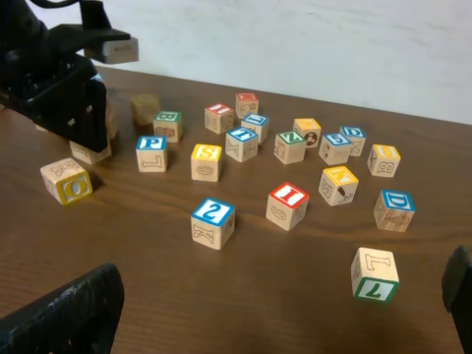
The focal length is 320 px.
Measured only along the gripper's pointing direction, how far away from the fingertips is the block located at (288, 198)?

203mm in the pointing direction.

In the photo, does the yellow-faced cube located at (384, 157) appear to the left of the hand? True or false?

False.

If the end effector travels 400mm straight along where it's pointed, does it stop short of the yellow-faced cube located at (384, 157)? True or false?

False.

Compute the lateral displacement of the block located at (288, 198) from the center of the fingertips.

That's 7mm to the right.

